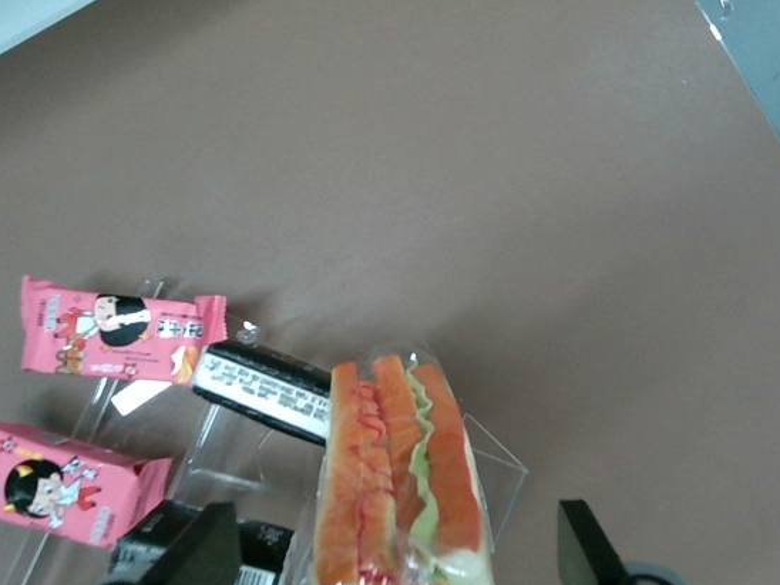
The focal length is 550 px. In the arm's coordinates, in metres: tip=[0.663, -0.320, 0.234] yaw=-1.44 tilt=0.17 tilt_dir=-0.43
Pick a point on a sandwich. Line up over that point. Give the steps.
Sandwich: pixel (397, 510)
Where the gripper would land: (402, 499)
Offset right in the picture ≈ -0.001 m
Offset up in the picture ≈ -0.003 m
Picture right, in the arm's axes = (cos(yaw), sin(yaw)) = (cos(-1.44), sin(-1.44)) = (0.130, -0.991)
Picture up, in the arm's axes = (-sin(yaw), cos(yaw)) = (0.991, 0.130)
Move = offset right · picture right + offset up · picture up = -0.001 · (0.130, -0.991) + (-0.003) · (0.991, 0.130) = (-0.003, 0.001) m
Goal = tip + move = (0.663, -0.320) + (-0.003, 0.001) = (0.660, -0.319) m
Distance to move = √((-0.003)² + 0.001²) = 0.003 m
Lined up before the move (within 0.02 m)? 0.003 < 0.02, so yes
